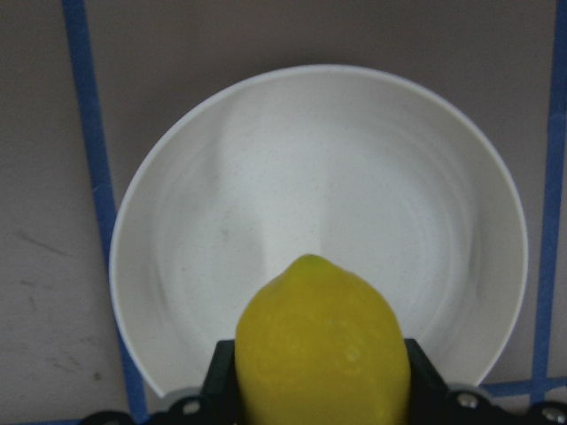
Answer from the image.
Q1. Where along the depth axis is point <382, 184>, counting from the camera, in inches?
A1. 8.2 inches

Q2. For point <99, 226> and point <516, 352>, whose distance to the camera is larger?
A2. point <516, 352>

Q3. Please give distance of point <184, 313> from point <99, 226>. Give it in inches.
A3. 2.4 inches

Q4. Camera-to-point <184, 313> range, in inches?
A4. 8.4 inches

Q5. How much distance separates the camera from point <475, 18>, in inches?
A5. 7.8 inches

Q6. Checking: how far is point <151, 59> from my camera right now, in inches?
A6. 7.6 inches

Q7. Determine the distance from point <382, 184> to point <399, 386>. Give it in inches.
A7. 4.3 inches

Q8. How far is point <399, 386> from me, looking through this camera, in inches?
A8. 4.8 inches

